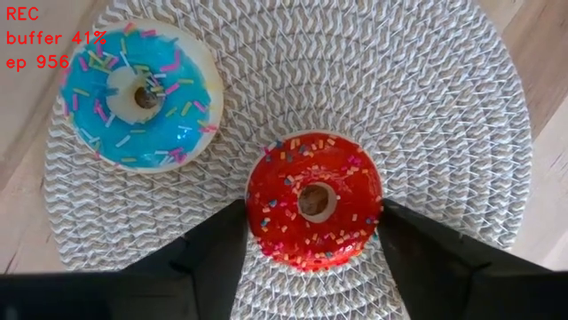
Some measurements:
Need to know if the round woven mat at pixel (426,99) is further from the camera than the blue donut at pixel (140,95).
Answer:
Yep
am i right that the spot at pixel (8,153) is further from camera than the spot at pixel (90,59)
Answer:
Yep
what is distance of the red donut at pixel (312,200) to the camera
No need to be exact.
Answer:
101 mm
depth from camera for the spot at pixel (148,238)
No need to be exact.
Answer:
107 mm
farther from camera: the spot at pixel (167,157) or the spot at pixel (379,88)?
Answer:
The spot at pixel (379,88)
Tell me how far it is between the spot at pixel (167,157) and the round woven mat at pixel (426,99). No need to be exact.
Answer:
99 mm
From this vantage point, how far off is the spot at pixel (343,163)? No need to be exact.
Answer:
92 mm
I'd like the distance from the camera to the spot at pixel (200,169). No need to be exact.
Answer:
107 mm
